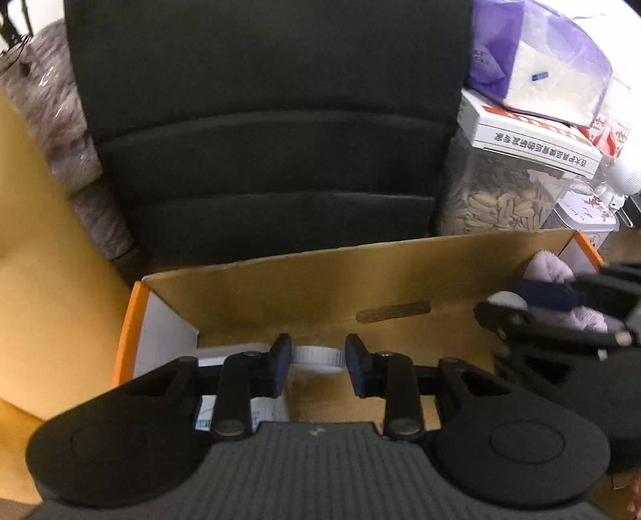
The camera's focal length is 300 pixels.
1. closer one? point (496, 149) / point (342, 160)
point (496, 149)
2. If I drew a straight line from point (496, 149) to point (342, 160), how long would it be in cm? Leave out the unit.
9.6
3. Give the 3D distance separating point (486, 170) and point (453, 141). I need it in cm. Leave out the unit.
3.3
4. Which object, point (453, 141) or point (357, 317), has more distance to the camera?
point (357, 317)
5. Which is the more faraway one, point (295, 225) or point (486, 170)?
point (295, 225)
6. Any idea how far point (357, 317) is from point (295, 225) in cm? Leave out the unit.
8.2
